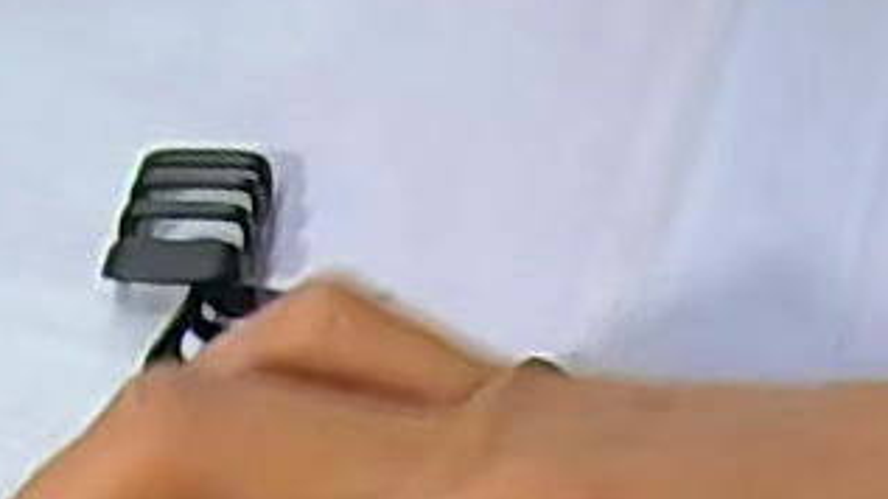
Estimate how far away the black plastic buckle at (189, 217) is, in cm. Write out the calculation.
Endpoints: (117, 219), (273, 219)
Actual size ≈ 2.8 cm
Apparent size = 273 − 117 = 156 px
Focal length ≈ 1680 px
Depth = focal length × actual size ÷ apparent size = 1680 × 2.8 ÷ 156 = 30.2 cm
